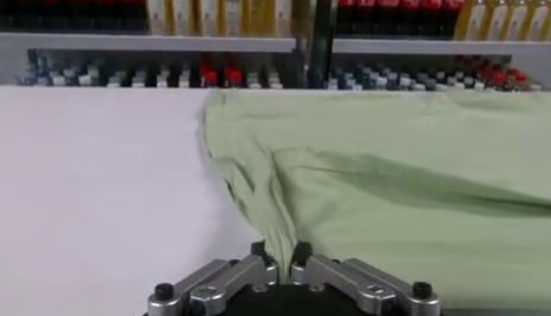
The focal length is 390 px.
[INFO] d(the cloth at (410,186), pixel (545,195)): 11 centimeters
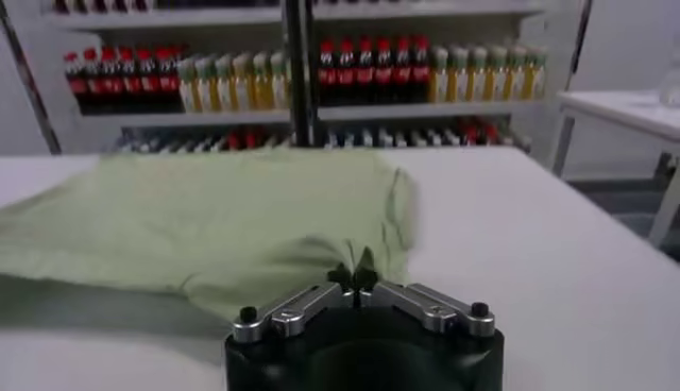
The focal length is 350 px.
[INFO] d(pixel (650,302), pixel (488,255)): 16 centimeters
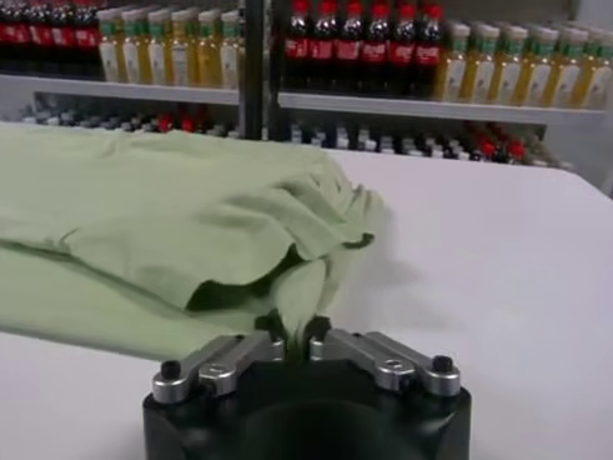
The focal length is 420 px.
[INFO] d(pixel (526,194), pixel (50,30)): 134 centimeters
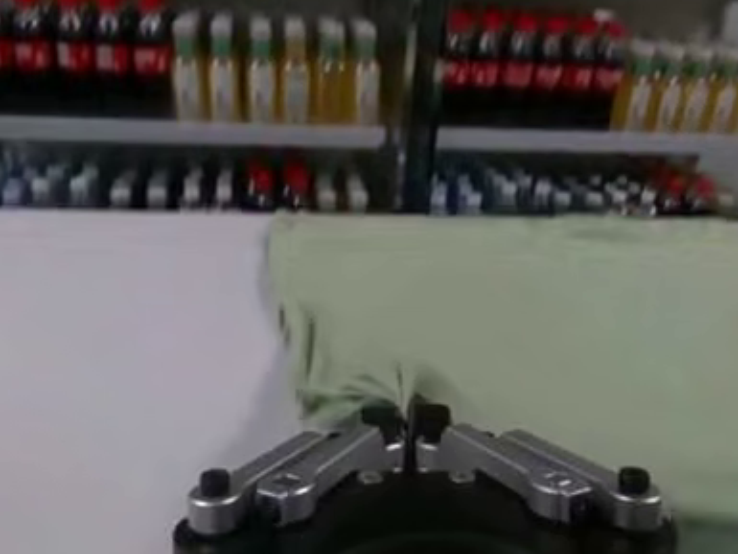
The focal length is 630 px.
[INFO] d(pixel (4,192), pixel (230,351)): 111 centimeters
